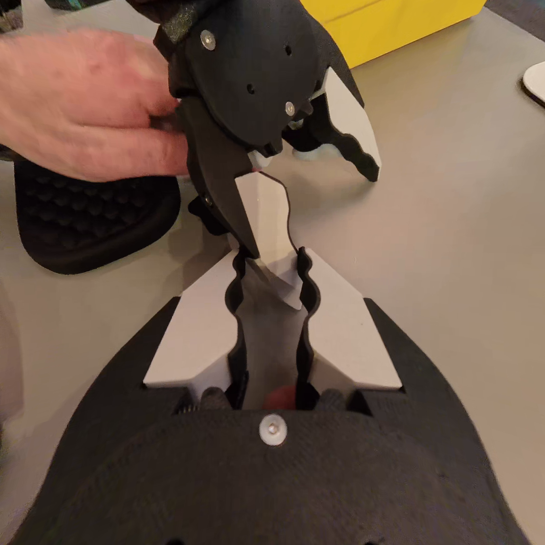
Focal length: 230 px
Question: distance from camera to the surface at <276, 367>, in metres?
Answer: 0.149 metres.

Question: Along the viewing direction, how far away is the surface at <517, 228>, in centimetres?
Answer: 17.1 centimetres.

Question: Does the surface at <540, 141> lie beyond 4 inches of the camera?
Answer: Yep.

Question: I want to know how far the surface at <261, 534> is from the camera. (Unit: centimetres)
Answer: 3.7 centimetres.

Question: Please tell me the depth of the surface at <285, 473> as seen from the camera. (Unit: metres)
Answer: 0.043 metres.

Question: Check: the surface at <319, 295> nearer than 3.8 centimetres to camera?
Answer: Nope.

